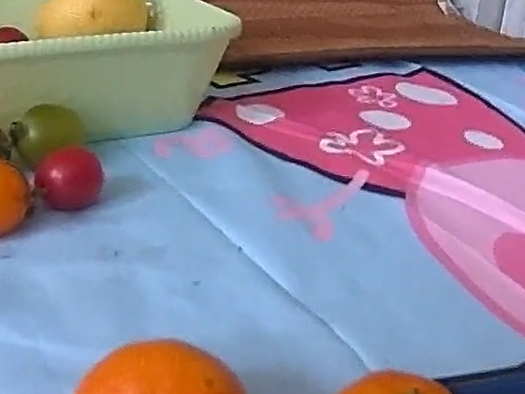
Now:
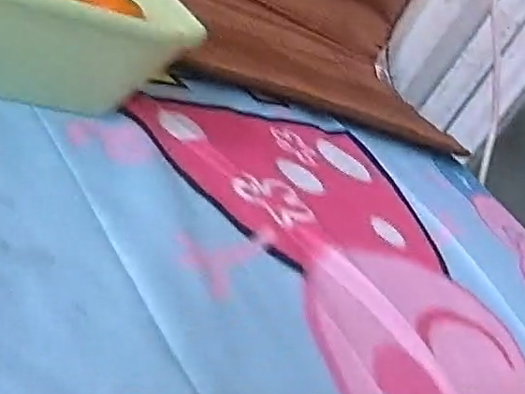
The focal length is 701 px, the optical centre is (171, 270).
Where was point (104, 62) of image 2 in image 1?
[164, 79]
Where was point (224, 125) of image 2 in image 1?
[300, 100]
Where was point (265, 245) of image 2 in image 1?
[362, 185]
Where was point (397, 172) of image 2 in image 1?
[482, 87]
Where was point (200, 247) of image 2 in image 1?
[299, 203]
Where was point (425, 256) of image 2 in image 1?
out of view
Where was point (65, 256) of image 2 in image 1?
[173, 246]
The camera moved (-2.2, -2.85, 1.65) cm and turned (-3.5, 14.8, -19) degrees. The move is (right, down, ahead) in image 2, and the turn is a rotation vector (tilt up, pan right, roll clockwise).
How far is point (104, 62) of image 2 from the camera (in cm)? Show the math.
Same point in image 1: (164, 79)
Lens distortion: too large to triangulate
Depth ≈ 27.8 cm
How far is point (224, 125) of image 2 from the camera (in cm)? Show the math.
Same point in image 1: (300, 100)
Lens distortion: too large to triangulate
Depth ≈ 37.2 cm
